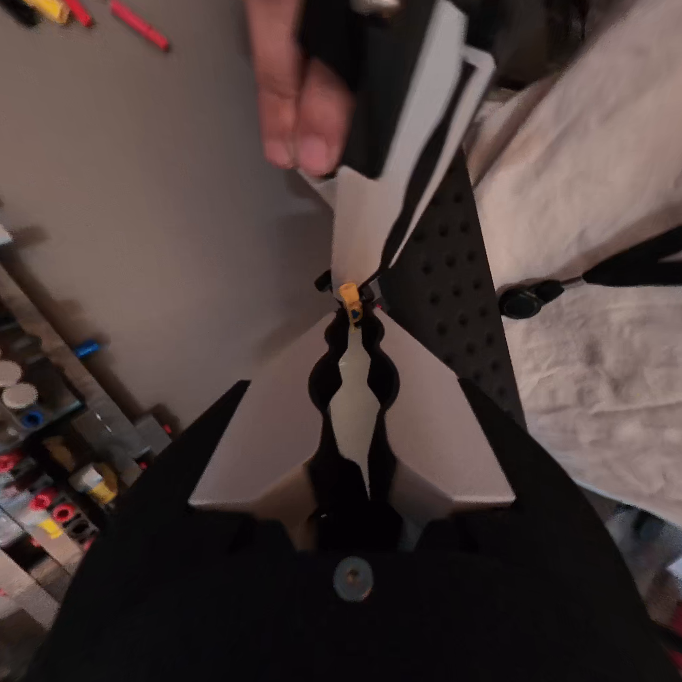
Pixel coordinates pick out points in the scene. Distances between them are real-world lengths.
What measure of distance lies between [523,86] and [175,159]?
0.36 m

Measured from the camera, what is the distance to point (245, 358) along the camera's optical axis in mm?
180

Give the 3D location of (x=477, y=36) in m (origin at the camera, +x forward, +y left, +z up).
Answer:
(0.109, -0.045, 0.099)

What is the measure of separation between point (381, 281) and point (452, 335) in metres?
0.06

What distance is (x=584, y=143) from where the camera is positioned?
0.21 m

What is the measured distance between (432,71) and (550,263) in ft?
0.69

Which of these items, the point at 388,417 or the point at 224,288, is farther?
the point at 224,288

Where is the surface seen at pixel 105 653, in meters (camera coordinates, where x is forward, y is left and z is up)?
(0.043, 0.030, -0.041)

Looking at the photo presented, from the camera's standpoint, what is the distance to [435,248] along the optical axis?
22.3 centimetres

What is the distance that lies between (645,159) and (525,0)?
158 millimetres

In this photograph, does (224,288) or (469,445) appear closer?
(469,445)

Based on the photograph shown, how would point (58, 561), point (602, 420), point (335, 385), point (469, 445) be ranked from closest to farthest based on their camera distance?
point (469, 445)
point (335, 385)
point (58, 561)
point (602, 420)

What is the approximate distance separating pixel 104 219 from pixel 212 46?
4.37 inches

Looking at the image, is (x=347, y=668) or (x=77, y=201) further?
(x=77, y=201)

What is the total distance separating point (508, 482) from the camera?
6.5 centimetres

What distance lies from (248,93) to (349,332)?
145mm

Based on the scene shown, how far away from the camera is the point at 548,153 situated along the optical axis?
8.92 inches

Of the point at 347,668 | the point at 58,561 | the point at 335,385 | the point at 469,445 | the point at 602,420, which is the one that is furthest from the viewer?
the point at 602,420

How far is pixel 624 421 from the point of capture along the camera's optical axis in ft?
0.69

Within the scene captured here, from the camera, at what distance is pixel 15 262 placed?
0.14m

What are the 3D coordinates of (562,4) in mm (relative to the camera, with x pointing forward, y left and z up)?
(995, -679, 1020)

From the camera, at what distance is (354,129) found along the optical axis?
9.4cm

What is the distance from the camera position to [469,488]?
0.211 feet
